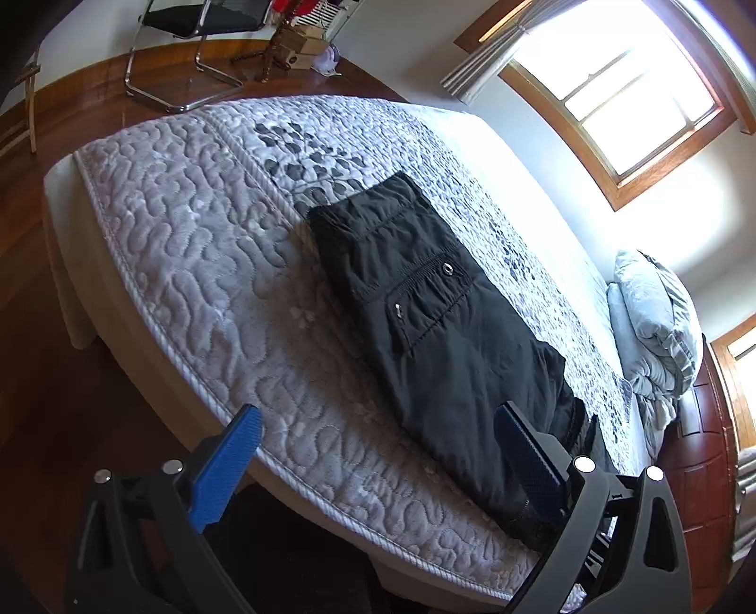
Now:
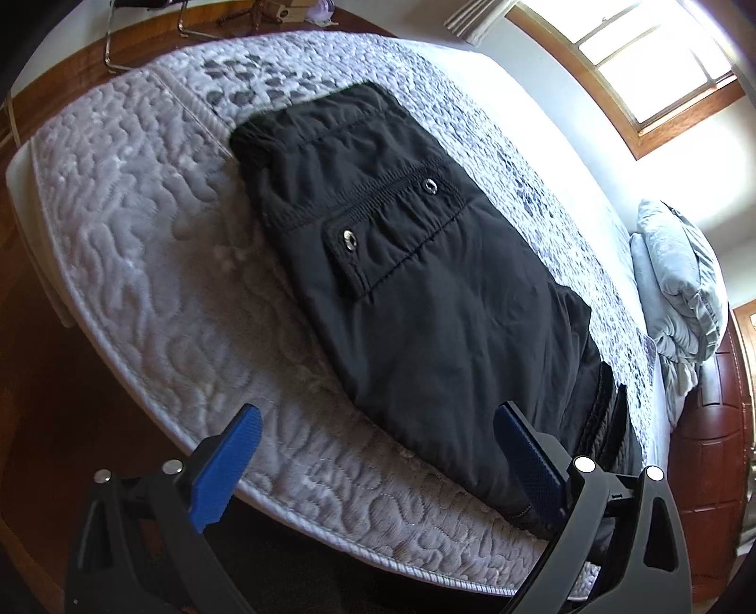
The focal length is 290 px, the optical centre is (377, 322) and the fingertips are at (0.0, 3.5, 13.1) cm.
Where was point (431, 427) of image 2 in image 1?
[450, 445]
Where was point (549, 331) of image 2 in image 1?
[530, 378]
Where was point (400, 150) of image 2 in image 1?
[427, 239]
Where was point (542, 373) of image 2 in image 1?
[526, 409]
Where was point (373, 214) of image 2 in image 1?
[410, 290]
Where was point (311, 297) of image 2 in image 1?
[380, 351]
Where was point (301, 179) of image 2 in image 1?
[370, 264]
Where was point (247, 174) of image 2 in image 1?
[327, 254]
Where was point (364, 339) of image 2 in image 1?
[407, 382]
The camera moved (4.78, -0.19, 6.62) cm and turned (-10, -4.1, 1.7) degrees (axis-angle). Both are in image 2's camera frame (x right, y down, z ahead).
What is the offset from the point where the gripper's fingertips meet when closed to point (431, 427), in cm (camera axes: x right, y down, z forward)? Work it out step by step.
Match in image 1: (450, 445)
Lens distortion: too large to triangulate
Depth ≈ 16.3 cm
Right of the camera ≈ 3.2 cm
Down from the camera ≈ 6.2 cm
From the fingertips = (right, down, depth) − fingertips = (3.2, 6.2, 16.3) − (0.0, 3.5, 13.1) = (3.2, 2.7, 3.2) cm
If I closed now, would that point be between the fingertips? no
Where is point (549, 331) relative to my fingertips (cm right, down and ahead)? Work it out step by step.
Match in image 1: (530, 378)
Lens distortion: too large to triangulate
Depth ≈ 23.1 cm
Right of the camera ≈ 15.7 cm
Down from the camera ≈ 0.8 cm
From the fingertips = (right, down, depth) − fingertips = (15.7, 0.8, 23.1) − (0.0, 3.5, 13.1) = (15.7, -2.7, 10.0) cm
If I closed now, would that point be between the fingertips? no
